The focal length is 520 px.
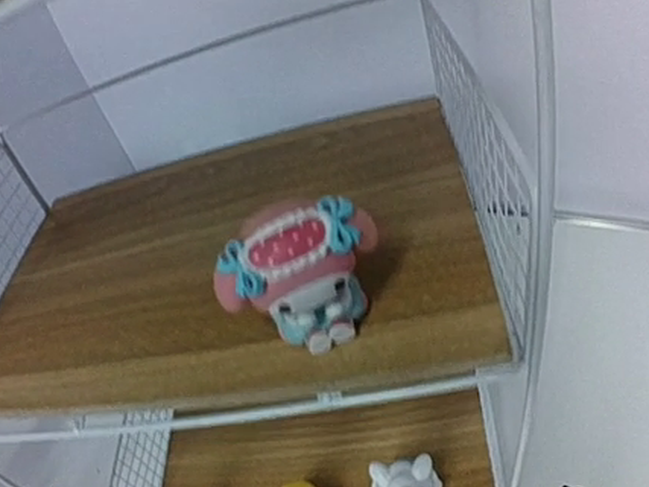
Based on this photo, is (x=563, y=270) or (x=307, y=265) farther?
(x=563, y=270)

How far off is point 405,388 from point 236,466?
301mm

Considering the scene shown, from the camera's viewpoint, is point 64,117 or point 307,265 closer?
point 307,265

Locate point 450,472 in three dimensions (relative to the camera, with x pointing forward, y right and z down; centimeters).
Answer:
(37.4, 9.9, 17.8)

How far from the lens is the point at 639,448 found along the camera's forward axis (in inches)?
13.67

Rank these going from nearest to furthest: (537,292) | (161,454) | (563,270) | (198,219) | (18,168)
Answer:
1. (537,292)
2. (198,219)
3. (18,168)
4. (161,454)
5. (563,270)

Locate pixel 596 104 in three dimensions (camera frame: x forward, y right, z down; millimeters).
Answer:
(471, 275, -144)

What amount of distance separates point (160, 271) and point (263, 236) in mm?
117

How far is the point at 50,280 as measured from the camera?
0.950 ft

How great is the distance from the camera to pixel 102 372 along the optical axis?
222mm

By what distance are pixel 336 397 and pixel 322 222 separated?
0.224ft

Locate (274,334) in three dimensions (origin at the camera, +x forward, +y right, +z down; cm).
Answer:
(21.0, -2.0, 3.7)

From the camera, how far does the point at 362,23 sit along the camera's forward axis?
1.723 ft

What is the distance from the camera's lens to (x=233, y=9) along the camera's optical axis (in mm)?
577

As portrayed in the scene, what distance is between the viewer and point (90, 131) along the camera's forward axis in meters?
0.804

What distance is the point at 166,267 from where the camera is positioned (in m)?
0.263

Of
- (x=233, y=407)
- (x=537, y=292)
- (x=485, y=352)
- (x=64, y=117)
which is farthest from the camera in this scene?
(x=64, y=117)

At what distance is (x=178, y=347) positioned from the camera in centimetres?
22.0

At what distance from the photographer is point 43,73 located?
70.4 centimetres

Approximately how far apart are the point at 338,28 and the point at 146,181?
311mm

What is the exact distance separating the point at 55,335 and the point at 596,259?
19.42 inches

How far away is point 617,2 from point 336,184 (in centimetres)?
34.2

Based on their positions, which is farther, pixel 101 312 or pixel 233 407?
pixel 101 312
